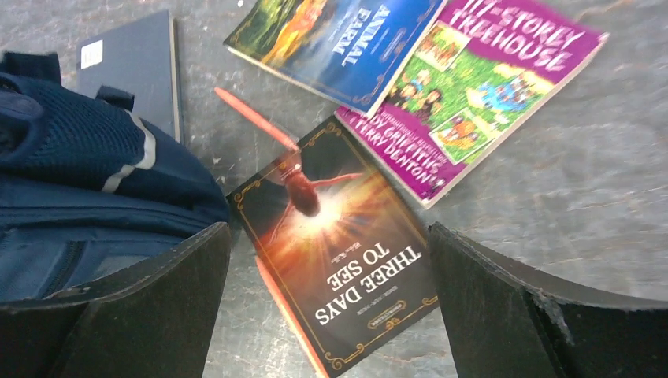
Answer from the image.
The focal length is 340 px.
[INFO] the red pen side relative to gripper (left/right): Left
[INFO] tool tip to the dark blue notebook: 0.41 m
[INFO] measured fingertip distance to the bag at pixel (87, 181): 0.18 m
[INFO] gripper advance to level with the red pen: 0.21 m
